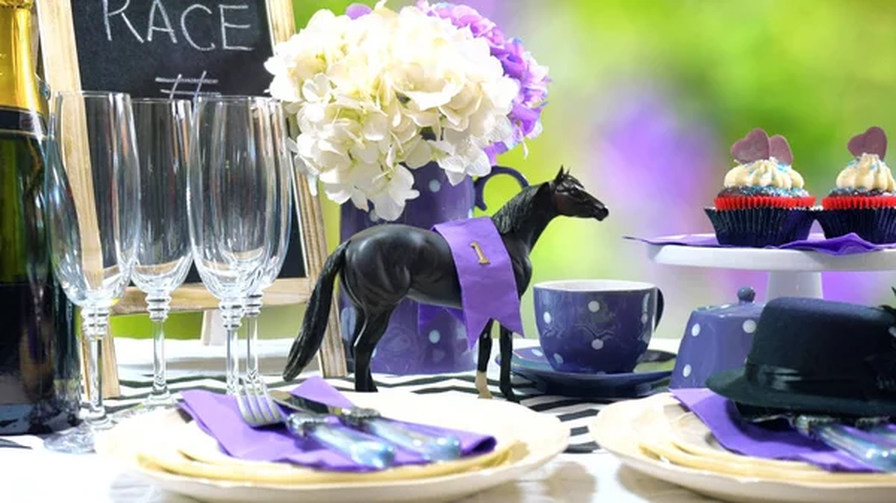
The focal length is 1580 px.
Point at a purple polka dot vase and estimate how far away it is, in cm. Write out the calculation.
Location: (403, 320)
Endpoints: (403, 373), (439, 167)
Size in the image = sqrt((439 - 403)^2 + (373 - 167)^2) = 209 px
Physical size ≈ 17.0 cm
Depth = focal length * physical size / size in the image = 1580 * 17.0 / 209 = 128.5 cm
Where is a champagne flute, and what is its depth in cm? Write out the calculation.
Location: (93, 226)
Endpoints: (87, 450), (93, 94)
Size in the image = sqrt((93 - 87)^2 + (450 - 94)^2) = 356 px
Physical size ≈ 23.3 cm
Depth = focal length * physical size / size in the image = 1580 * 23.3 / 356 = 103.4 cm
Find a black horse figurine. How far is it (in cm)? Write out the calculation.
Location: (430, 275)
Endpoints: (290, 350), (598, 200)
Size in the image = sqrt((598 - 290)^2 + (350 - 200)^2) = 343 px
Physical size ≈ 24.4 cm
Depth = focal length * physical size / size in the image = 1580 * 24.4 / 343 = 112.4 cm
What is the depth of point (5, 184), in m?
1.065
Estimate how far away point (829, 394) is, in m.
0.900
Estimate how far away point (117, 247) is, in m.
1.036
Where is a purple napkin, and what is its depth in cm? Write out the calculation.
Location: (291, 445)
Endpoints: (181, 406), (489, 451)
Size in the image = sqrt((489 - 181)^2 + (451 - 406)^2) = 311 px
Physical size ≈ 17.6 cm
Depth = focal length * physical size / size in the image = 1580 * 17.6 / 311 = 89.4 cm
